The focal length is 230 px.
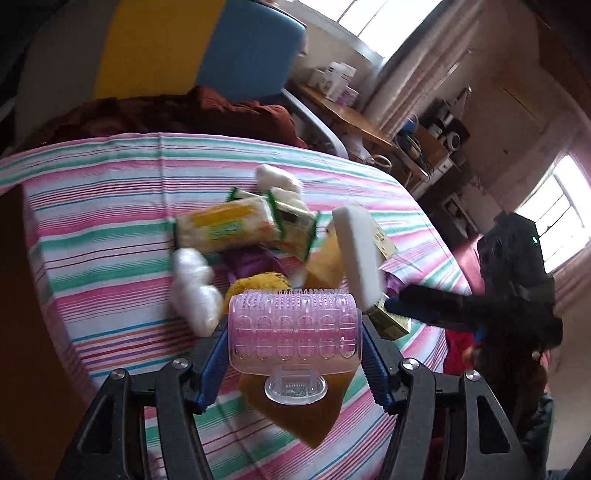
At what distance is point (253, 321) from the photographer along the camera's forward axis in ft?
0.358

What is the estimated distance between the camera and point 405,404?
54 millimetres

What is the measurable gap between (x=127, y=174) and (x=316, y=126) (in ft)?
2.170

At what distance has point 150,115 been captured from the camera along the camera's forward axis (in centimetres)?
45.3

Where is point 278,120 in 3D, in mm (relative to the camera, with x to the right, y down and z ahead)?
(-35, -306, 438)

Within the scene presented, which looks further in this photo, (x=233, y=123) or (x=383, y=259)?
(x=233, y=123)

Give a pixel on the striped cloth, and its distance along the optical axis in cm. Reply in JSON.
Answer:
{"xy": [110, 207], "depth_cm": 18.4}

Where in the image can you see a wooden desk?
[355,118]

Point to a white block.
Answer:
[360,255]

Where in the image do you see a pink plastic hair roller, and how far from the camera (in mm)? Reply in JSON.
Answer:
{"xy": [294, 327], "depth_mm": 109}

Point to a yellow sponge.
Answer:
[259, 284]

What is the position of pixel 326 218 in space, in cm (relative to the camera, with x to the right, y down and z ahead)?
(5.3, -6.5, 36.4)

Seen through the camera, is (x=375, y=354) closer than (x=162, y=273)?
Yes

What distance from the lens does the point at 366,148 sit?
3.666 ft

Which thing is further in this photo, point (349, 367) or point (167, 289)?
point (167, 289)

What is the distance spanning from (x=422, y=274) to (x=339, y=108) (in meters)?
0.999

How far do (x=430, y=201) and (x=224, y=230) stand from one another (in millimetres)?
2739

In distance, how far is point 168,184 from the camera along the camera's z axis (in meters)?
0.240

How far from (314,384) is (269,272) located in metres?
0.126

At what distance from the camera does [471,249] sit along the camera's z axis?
1.158 meters

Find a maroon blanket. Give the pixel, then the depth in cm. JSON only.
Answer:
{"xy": [192, 111], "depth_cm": 48.6}

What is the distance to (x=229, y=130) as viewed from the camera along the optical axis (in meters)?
0.452

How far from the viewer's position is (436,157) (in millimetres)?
1650
